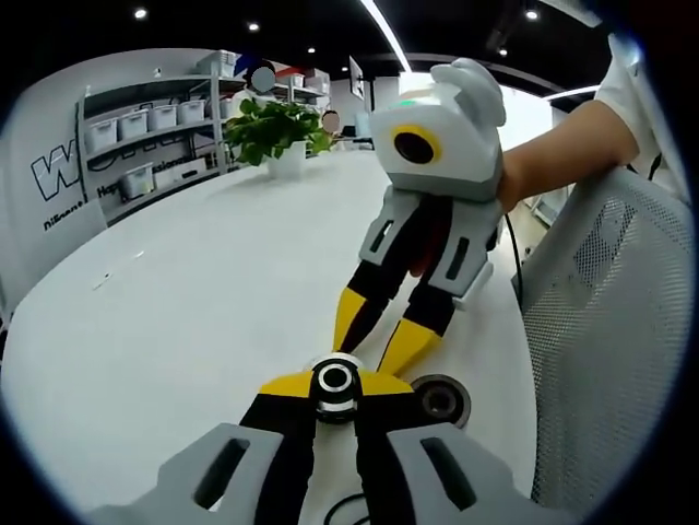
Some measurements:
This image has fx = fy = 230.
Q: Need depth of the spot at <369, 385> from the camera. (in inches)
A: approx. 3.6in
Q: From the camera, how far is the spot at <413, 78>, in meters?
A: approx. 3.886m
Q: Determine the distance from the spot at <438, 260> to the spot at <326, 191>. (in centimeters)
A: approx. 45.7cm
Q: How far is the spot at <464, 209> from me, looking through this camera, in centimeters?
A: approx. 12.4cm
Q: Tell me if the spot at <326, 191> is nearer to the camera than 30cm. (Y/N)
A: N
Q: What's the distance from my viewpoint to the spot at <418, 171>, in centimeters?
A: approx. 12.1cm
